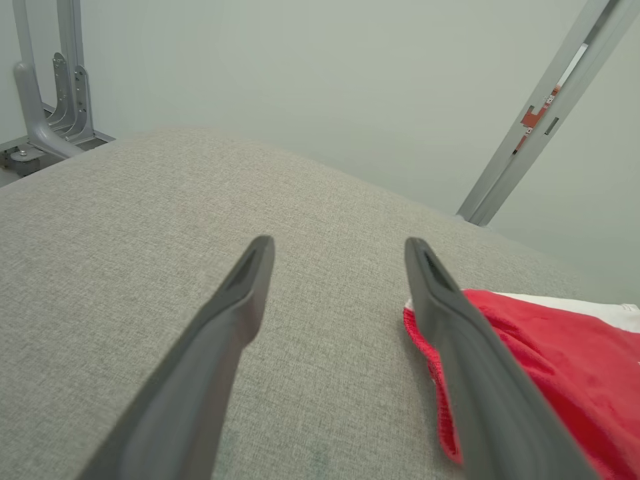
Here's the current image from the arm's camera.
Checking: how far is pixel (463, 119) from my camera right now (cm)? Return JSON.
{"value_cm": 61.6}
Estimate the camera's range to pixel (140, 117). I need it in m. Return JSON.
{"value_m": 0.817}
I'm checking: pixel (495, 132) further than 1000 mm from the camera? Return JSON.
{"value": false}
